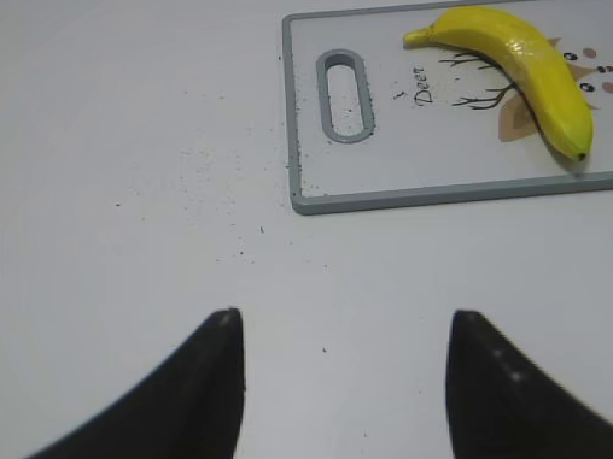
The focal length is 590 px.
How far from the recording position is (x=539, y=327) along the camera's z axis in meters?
0.34

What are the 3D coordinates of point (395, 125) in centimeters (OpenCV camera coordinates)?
(6.6, -7.8, 43.7)

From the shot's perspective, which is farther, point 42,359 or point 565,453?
point 42,359

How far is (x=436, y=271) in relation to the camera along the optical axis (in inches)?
14.45

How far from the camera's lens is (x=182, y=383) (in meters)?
0.09

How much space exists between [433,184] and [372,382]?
144 mm

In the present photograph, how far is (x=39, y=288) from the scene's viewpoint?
15.24 inches

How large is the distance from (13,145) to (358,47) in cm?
28.5

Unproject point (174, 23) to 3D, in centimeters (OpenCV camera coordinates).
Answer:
(-12.2, -19.1, 54.7)

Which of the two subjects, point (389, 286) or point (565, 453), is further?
point (389, 286)

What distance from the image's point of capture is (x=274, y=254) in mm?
385

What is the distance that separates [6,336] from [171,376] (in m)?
0.32

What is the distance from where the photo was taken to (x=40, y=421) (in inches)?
13.24

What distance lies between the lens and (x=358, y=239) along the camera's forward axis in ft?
1.27

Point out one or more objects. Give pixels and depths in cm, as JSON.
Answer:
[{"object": "board", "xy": [309, 184], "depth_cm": 41.2}]

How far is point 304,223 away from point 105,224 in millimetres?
136

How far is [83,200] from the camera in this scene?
428 millimetres

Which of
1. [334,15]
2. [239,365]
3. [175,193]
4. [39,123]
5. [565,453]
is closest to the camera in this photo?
[565,453]
